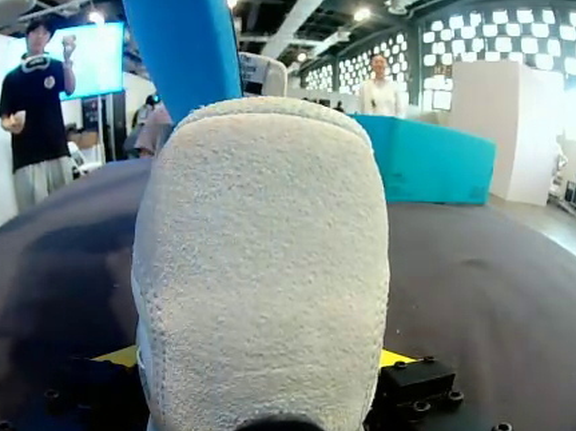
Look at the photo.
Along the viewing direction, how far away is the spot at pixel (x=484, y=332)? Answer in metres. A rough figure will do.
approx. 0.16 m
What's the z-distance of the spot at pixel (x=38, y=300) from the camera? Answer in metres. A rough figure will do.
approx. 0.15 m
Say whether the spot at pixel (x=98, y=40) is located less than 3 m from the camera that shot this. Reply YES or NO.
YES
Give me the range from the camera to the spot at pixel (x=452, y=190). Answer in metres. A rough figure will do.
approx. 0.47 m
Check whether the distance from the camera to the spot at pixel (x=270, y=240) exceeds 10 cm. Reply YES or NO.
NO
